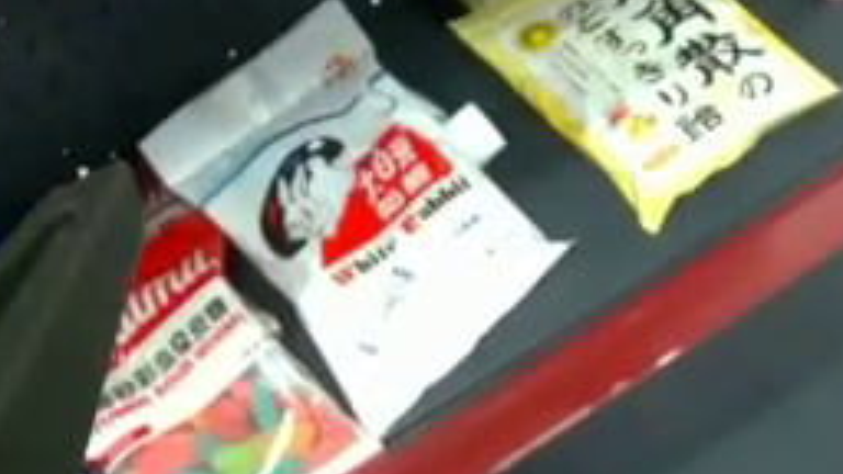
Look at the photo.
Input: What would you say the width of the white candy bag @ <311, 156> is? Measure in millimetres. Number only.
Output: 127
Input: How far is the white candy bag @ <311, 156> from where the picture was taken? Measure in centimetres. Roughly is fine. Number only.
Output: 60
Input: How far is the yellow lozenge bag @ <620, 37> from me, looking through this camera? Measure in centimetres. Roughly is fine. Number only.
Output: 62
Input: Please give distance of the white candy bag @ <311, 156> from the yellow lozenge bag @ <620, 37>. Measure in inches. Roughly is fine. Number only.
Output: 7
